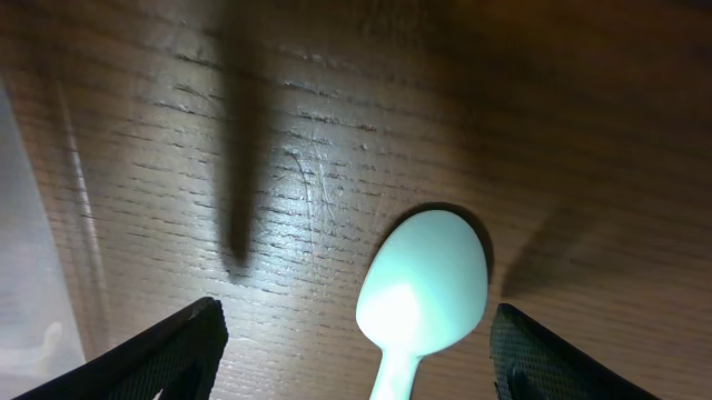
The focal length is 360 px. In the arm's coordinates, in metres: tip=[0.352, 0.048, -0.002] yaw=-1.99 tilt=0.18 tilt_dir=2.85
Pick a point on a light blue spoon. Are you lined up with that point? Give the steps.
Light blue spoon: at (424, 290)
Where the gripper would land: (351, 308)
Gap right in the image ≈ 0.018 m
Gap up in the image ≈ 0.014 m
Image right, in the arm's axes = (cos(yaw), sin(yaw)) = (cos(-1.99), sin(-1.99)) = (-0.407, -0.913)
Image up, in the arm's axes = (-sin(yaw), cos(yaw)) = (0.913, -0.407)
Move = gap right × image right + gap up × image up = 0.018 × (-0.407, -0.913) + 0.014 × (0.913, -0.407) = (0.005, -0.022) m
New position = tip + move = (0.352, 0.048) + (0.005, -0.022) = (0.357, 0.026) m
Distance to move = √(0.005² + (-0.022)²) = 0.023 m
Lined up (within 0.02 m)? 0.023 ≥ 0.02, so no
